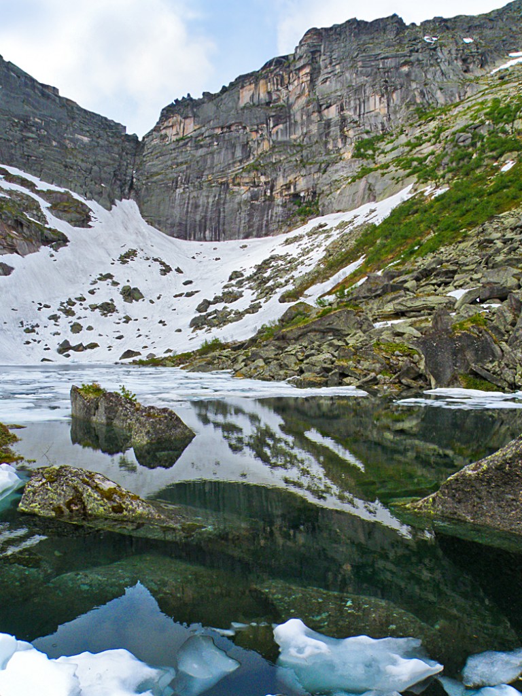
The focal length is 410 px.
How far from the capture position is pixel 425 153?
5091 centimetres

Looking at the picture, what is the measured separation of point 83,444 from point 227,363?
1893 cm

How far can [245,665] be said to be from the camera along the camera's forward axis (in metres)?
2.79

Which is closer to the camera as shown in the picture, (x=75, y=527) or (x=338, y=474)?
(x=75, y=527)

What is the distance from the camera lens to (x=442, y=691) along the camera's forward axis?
8.39 feet

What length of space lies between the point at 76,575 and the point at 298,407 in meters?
10.3

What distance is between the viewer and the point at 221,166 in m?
78.9

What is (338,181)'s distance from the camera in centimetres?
6419

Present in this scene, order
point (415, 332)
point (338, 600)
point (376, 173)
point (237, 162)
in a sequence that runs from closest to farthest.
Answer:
point (338, 600)
point (415, 332)
point (376, 173)
point (237, 162)

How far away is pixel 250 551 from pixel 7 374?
29.4 meters

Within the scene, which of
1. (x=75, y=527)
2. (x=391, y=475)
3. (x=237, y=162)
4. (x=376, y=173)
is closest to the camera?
(x=75, y=527)

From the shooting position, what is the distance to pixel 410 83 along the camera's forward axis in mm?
66688

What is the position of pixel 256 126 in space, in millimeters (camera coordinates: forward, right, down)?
(77438, -826, -41508)

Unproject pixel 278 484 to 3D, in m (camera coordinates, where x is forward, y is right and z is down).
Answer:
(6.44, 0.27, 2.13)

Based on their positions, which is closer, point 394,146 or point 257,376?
point 257,376

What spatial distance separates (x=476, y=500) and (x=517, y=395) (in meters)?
11.2

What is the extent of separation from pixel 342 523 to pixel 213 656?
255cm

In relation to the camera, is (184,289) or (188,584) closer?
(188,584)

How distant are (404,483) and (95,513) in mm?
4458

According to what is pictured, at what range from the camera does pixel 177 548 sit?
4.39m

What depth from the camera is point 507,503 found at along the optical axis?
16.0 feet

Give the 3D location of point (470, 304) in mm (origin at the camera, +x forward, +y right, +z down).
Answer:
(19188, 9686, -2000)

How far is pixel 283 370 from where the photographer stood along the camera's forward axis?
71.1 ft
